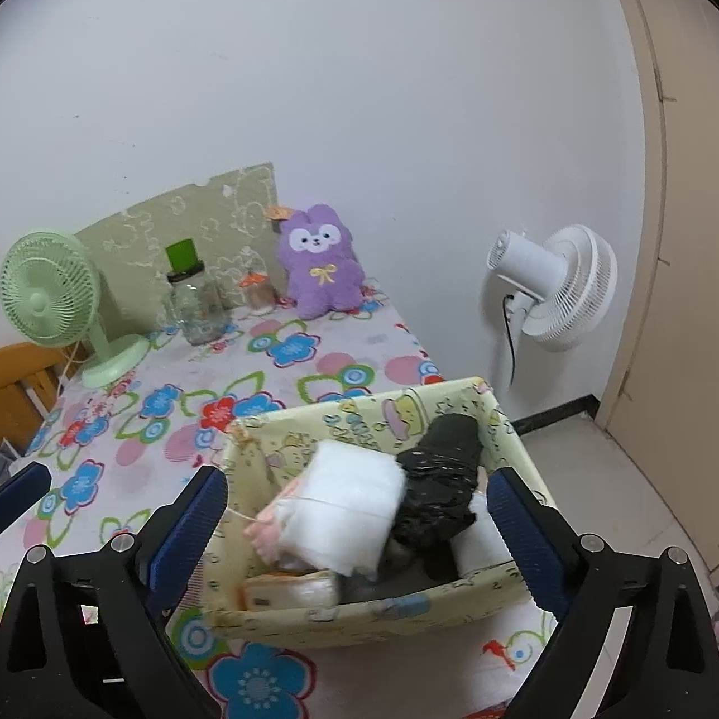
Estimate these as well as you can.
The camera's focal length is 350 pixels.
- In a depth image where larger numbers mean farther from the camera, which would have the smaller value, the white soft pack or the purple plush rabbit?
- the white soft pack
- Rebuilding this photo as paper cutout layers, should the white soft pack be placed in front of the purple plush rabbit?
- yes
